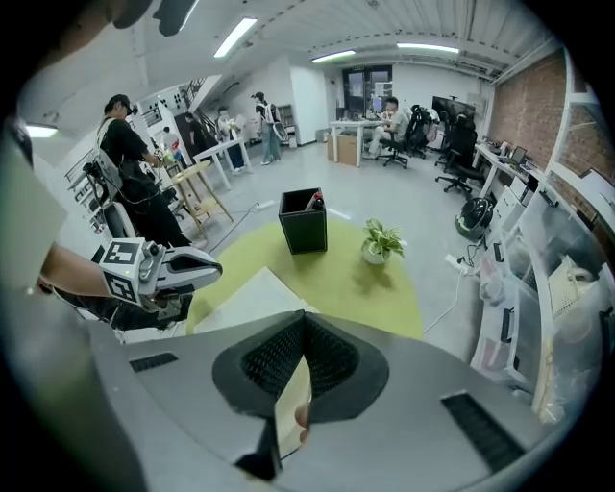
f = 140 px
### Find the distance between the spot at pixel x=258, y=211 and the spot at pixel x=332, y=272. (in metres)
1.65 m

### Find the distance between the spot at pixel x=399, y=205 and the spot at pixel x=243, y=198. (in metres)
2.15 m

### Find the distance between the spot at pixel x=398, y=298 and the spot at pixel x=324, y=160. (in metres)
3.05 m

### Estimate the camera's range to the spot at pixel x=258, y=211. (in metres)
1.76 m

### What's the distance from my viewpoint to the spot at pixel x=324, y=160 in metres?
2.73 m

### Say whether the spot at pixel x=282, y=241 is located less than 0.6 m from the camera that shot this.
yes

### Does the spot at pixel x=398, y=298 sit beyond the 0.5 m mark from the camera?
no

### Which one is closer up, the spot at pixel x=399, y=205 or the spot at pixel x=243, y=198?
the spot at pixel x=399, y=205

